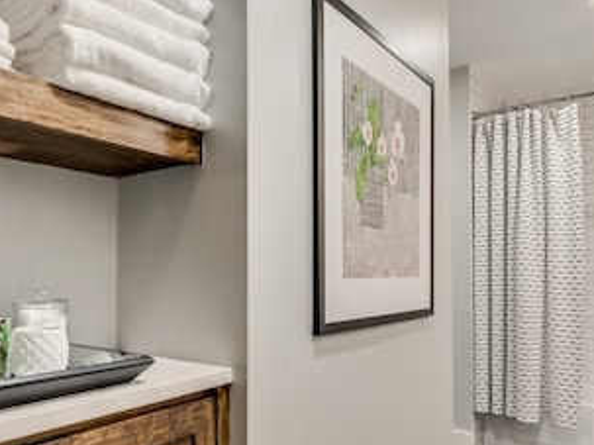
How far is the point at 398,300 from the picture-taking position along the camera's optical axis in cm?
181

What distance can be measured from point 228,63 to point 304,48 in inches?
10.4

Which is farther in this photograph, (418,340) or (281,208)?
(418,340)

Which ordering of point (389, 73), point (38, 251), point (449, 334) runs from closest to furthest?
point (38, 251)
point (389, 73)
point (449, 334)

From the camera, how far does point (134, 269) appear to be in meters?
1.29

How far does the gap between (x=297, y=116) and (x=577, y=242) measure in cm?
264

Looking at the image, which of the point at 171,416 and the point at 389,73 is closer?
the point at 171,416

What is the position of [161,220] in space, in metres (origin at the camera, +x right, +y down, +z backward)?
(-0.33, 0.00, -1.26)

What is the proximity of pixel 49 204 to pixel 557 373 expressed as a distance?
10.3ft

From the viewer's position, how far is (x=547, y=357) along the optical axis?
3408mm

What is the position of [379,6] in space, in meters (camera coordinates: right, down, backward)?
(0.24, -0.67, -1.84)

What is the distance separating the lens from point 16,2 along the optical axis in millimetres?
1020

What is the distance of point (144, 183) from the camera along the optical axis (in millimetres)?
1301

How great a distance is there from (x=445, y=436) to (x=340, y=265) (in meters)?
1.21

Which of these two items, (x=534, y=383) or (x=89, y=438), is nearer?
(x=89, y=438)

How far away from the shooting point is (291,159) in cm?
131

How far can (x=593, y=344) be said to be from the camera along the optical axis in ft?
13.2

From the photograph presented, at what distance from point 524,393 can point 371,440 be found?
6.67 feet

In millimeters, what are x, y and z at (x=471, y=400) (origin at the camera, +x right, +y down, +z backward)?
(1034, 1104, -3453)

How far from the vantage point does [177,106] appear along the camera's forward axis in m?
1.12

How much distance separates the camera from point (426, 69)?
2.20 meters

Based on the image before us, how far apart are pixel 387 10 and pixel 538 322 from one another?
2259mm

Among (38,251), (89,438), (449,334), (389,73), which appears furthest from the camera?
(449,334)
